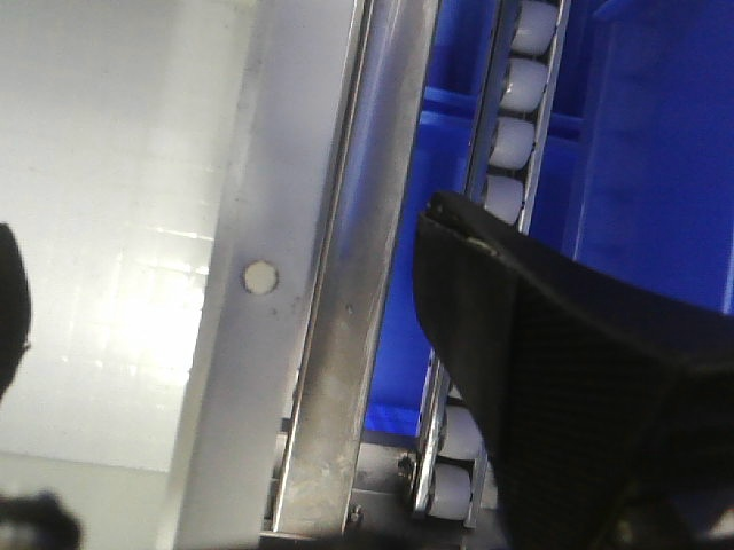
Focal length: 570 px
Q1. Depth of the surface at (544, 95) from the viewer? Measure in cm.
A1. 34.5 cm or so.

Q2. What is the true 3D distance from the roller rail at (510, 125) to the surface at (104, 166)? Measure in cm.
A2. About 23.2 cm.

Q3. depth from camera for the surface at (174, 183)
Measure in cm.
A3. Roughly 31.3 cm from the viewpoint.

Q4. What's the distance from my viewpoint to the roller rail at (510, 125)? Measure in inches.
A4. Its depth is about 13.4 in.

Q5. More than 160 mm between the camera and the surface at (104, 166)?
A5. Yes.

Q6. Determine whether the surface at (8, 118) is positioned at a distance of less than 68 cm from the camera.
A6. Yes.

